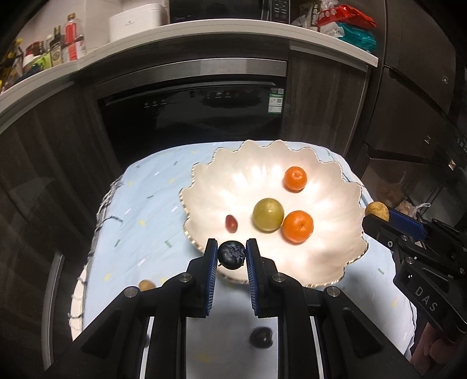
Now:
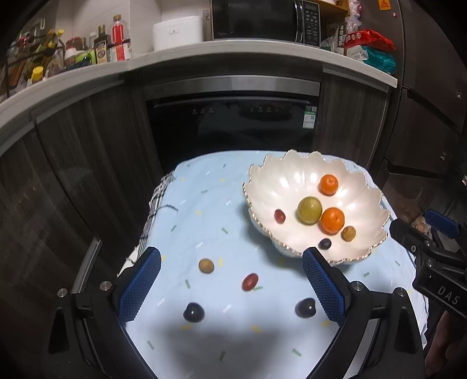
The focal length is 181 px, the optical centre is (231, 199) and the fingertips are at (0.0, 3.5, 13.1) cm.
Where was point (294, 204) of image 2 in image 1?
[251, 207]
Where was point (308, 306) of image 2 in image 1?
[262, 338]
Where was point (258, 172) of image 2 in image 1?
[204, 171]
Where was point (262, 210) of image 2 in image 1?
[207, 218]
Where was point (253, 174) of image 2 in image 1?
[197, 175]
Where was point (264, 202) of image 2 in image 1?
[212, 207]
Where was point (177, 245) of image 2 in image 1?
[120, 263]
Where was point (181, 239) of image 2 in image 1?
[124, 255]
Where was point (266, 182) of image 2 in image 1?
[216, 182]
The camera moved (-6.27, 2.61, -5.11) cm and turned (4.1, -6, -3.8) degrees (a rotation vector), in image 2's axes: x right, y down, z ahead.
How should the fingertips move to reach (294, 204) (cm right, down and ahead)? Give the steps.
In image 1: (251, 207)
Lens distortion: too large to triangulate
Estimated depth ~ 35.0 cm
Right of the camera ~ 12.9 cm
Down from the camera ~ 1.0 cm
Offset = (right, down, depth) - fingertips = (12.9, 1.0, 35.0) - (0.0, 3.5, 13.1) = (12.9, -2.5, 21.9) cm
Between the fingers? no
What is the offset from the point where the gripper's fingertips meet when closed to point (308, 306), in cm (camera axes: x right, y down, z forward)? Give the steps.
In image 1: (262, 338)
Lens distortion: too large to triangulate
Estimated depth ~ 18.8 cm
Right of the camera ~ 9.9 cm
Down from the camera ~ 13.9 cm
Offset = (right, down, depth) - fingertips = (9.9, 13.9, 18.8) - (0.0, 3.5, 13.1) = (9.9, 10.4, 5.7) cm
Between the fingers? no
